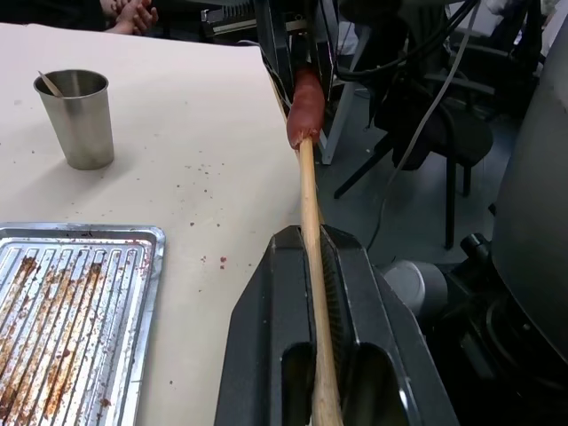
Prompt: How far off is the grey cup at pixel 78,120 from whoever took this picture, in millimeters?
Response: roughly 325 mm

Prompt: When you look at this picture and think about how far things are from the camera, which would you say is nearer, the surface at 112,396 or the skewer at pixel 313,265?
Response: the skewer at pixel 313,265

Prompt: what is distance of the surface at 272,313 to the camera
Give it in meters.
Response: roughly 0.063 m

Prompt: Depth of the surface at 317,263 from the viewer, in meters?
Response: roughly 0.081 m

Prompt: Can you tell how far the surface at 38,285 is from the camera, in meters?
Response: roughly 0.260 m

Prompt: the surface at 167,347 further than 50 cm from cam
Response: no

